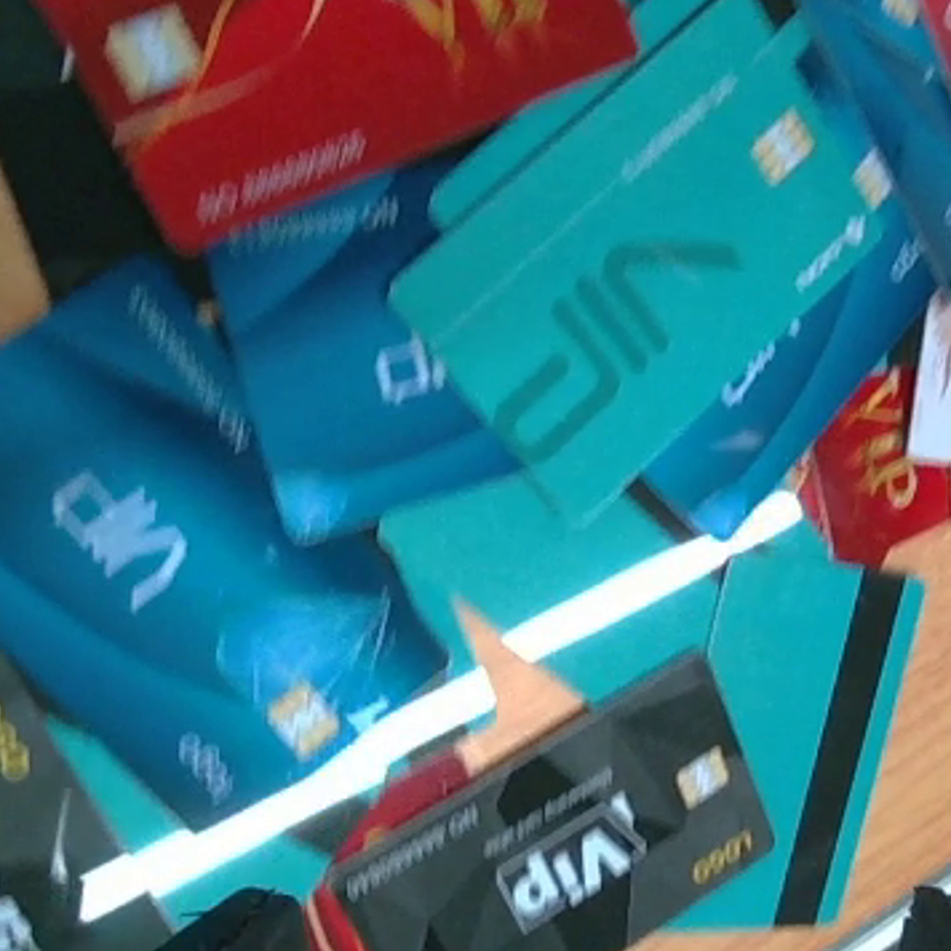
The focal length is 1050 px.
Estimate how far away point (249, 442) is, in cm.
16.8
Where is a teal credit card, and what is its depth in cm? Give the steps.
Pixel: (599, 297)
Edges: (478, 411), (818, 114)
Size in pixels = sqrt((818 - 478)^2 + (411 - 114)^2) = 451 px
Actual size ≈ 8.5 cm
Distance from the camera = focal length * actual size / size in pixels = 1050 * 8.5 / 451 = 19.8 cm
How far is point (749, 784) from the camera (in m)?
0.23
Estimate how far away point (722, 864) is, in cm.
22.8
